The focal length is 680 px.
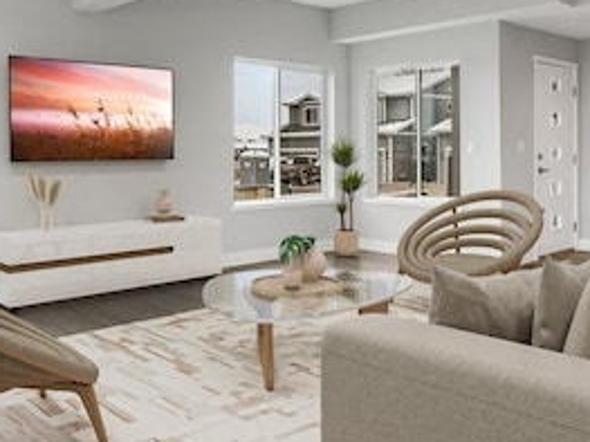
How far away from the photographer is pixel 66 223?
17.4ft

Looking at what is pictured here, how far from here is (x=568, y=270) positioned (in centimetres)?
193

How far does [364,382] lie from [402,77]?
6.00 m

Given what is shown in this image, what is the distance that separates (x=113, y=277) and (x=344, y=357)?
11.3 ft

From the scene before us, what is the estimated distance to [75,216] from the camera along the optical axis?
5.34m

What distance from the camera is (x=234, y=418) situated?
2942 mm

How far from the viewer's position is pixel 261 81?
273 inches

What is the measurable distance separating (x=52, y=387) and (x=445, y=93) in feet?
18.5

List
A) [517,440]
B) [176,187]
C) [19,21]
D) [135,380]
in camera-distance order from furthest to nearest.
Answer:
[176,187], [19,21], [135,380], [517,440]

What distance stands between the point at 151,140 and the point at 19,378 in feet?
12.0

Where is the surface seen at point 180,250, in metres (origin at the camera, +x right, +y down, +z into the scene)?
(-0.94, 0.22, 5.46)

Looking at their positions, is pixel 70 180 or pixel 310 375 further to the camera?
pixel 70 180

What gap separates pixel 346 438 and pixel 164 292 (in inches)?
137

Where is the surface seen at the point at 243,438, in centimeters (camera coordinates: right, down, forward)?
(-22, 85, 276)

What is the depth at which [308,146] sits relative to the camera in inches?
294

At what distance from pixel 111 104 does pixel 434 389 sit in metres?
4.29

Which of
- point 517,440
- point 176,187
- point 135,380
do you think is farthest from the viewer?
point 176,187

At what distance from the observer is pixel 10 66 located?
4.78m

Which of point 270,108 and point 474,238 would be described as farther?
point 270,108

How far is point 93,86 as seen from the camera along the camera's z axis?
5.25 meters

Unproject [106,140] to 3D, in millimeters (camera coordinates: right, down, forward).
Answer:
(-1551, -666, 5391)

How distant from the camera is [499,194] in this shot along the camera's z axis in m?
4.90

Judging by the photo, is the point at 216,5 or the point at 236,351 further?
the point at 216,5
